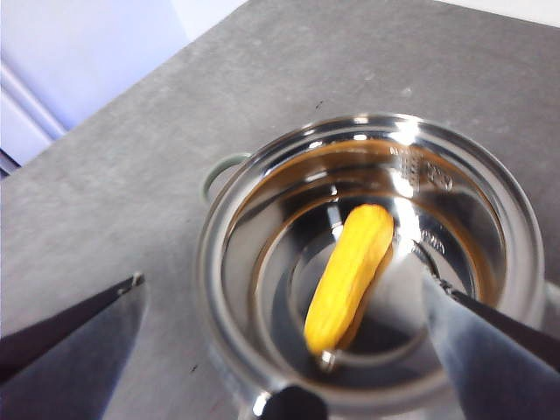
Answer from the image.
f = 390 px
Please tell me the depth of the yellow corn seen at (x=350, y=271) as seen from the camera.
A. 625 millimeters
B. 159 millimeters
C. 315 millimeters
C.
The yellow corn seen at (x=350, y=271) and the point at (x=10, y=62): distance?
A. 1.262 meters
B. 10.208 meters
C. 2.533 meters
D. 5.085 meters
A.
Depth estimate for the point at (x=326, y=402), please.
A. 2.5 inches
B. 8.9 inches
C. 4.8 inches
B.
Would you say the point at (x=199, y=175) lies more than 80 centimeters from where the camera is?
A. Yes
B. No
B.
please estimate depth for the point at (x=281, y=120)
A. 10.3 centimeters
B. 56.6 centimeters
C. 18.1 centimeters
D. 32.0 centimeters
B.
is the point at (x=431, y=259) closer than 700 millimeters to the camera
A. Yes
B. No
A.
